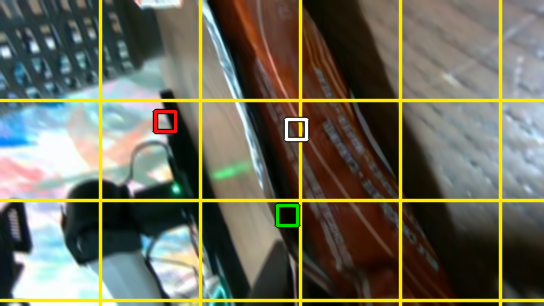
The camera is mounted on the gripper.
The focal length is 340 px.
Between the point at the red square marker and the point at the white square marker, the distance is 1.062 meters.
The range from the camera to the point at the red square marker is 1.081 meters.
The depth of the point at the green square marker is 0.081 meters.
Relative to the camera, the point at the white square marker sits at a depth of 0.078 meters.
